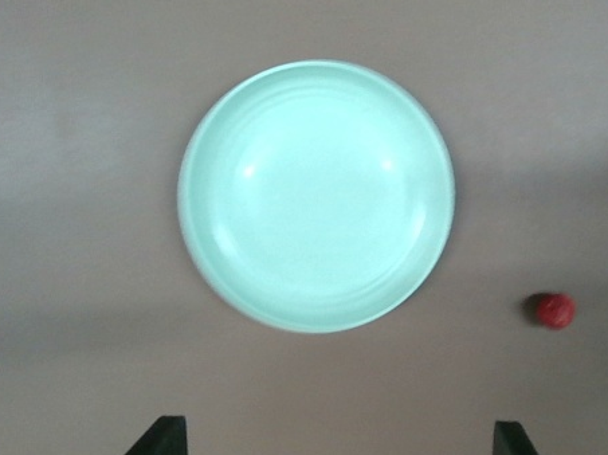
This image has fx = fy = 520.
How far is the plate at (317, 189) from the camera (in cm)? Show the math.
Physical size ≈ 20.0 cm
Opposite edges: (179, 196), (454, 196)
Size in the image = 454 - 179 = 275 px
Depth = focal length × physical size / size in the image = 520 × 20.0 / 275 = 37.8 cm
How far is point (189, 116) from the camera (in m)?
0.38
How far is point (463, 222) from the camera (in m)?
0.43
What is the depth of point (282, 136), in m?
0.39
